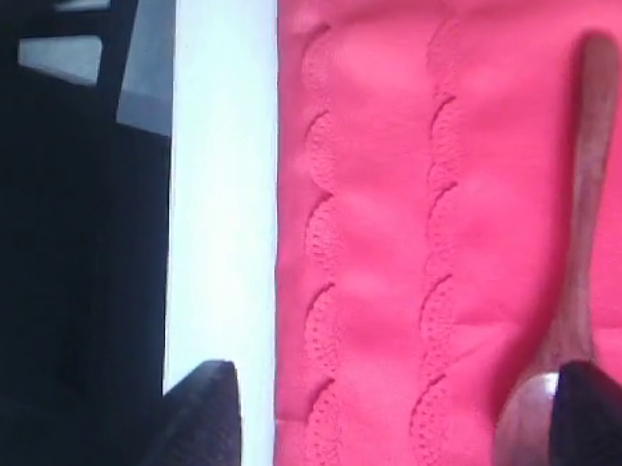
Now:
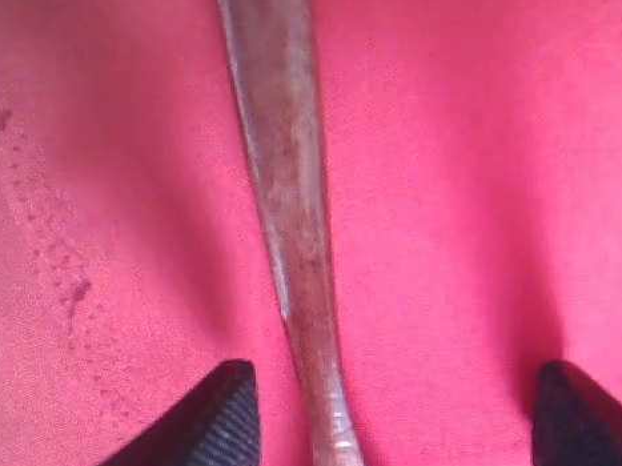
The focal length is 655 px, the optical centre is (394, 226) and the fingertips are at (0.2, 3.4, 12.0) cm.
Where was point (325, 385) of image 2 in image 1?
[584, 250]
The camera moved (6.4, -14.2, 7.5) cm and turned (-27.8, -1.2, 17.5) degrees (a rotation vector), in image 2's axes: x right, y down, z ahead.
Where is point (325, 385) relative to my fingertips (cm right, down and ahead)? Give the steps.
Same point in image 1: (584, 250)
Lens distortion: small
With the camera's turn undone = (584, 250) rotated by (27.8, 1.2, -17.5) degrees = (570, -158)
Parallax in y = -158 - 385 = -543 px
Pixels from centre = -158 - 226 = -384 px
Depth = (focal length · move down - pixels from centre · move ahead) / parallax = (655 · (-14.2) - (-384) · 7.5) / (-543) = (-9301 - (-2880)) / (-543) = -6421 / (-543) = 11.8 cm
Right of the camera = (x - centre x) · depth / focal length = (325 - 394) · 11.8 / 655 = -1.2 cm
Down from the camera = (y - centre y) · depth / focal length = (385 - 226) · 11.8 / 655 = 2.9 cm
From the fingertips = (right, down, depth) - fingertips = (-1.2, 2.9, 11.8) - (0.2, 3.4, 12.0) = (-1.4, -0.5, -0.2) cm
Between the fingers? yes
